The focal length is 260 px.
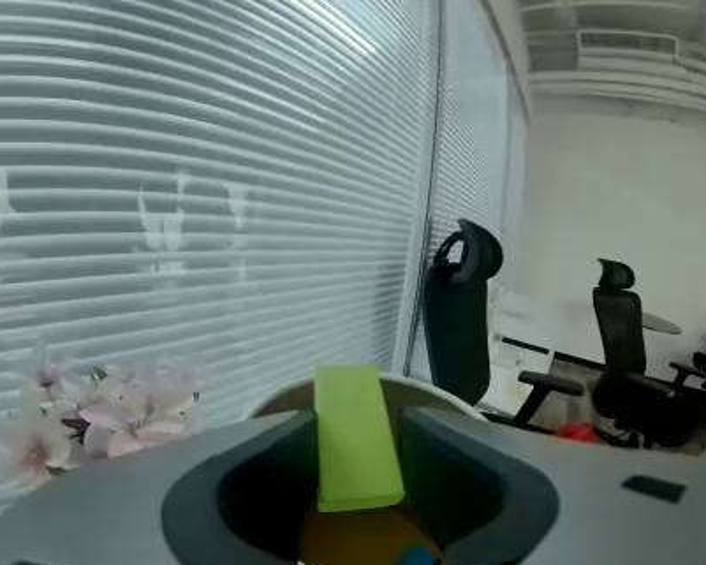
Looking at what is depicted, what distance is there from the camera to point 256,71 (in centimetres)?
29.8

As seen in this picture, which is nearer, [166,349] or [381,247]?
[166,349]

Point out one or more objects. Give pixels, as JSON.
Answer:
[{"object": "small blue block", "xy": [416, 562]}]

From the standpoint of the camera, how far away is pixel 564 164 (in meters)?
2.18

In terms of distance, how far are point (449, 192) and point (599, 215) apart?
2522mm

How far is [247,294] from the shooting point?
0.37 m

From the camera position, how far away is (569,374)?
7.293ft

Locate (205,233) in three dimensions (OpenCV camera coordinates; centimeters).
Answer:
(-18.4, -6.2, 30.4)

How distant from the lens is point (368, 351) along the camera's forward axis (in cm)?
64.2

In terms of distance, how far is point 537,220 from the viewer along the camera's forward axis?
2.39 meters

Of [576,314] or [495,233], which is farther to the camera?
[576,314]

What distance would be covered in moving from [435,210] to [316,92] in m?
0.48

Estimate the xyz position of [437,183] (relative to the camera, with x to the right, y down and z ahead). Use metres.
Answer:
(0.242, -0.286, 0.719)

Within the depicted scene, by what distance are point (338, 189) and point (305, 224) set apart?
0.10 metres

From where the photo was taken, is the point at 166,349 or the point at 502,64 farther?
the point at 502,64

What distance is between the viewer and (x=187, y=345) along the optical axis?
0.31m

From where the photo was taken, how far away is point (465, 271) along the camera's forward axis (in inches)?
23.56

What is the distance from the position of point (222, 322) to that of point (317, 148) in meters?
0.31
